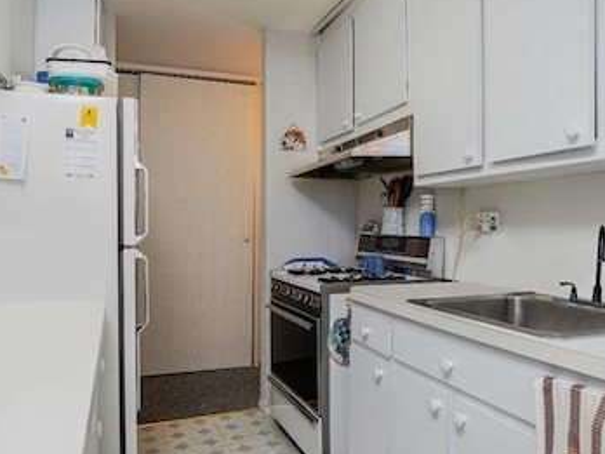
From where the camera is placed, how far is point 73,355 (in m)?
1.01

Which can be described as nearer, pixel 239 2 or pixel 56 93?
pixel 56 93

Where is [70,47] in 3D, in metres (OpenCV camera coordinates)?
(-0.87, -0.67, 1.83)

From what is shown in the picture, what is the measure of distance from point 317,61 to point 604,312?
7.42 feet

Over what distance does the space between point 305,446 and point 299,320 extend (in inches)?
23.5

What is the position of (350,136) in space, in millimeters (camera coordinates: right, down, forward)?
(262, -499, 2707)

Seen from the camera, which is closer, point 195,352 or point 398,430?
point 398,430

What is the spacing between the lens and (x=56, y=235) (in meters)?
1.65

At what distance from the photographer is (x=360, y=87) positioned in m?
2.58

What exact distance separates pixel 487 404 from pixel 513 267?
0.84 metres

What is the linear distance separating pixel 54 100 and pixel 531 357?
163cm

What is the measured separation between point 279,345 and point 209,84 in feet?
7.20

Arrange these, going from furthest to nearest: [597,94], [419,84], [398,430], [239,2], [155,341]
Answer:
[155,341], [239,2], [419,84], [398,430], [597,94]

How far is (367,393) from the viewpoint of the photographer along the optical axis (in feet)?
6.26

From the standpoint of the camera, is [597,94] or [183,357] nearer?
[597,94]

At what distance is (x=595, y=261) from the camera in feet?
5.41

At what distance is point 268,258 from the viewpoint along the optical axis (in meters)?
3.04

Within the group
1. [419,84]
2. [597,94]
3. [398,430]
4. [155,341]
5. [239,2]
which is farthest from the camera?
[155,341]

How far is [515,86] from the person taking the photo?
159 cm

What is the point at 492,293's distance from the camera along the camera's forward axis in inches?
75.3

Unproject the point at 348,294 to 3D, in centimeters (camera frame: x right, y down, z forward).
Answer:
(20, 29, 213)

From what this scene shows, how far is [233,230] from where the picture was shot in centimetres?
396

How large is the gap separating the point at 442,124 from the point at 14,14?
1746 millimetres
